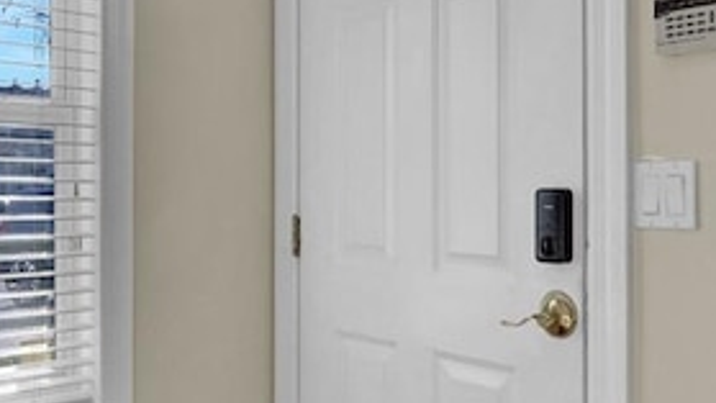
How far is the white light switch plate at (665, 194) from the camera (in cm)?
146.5
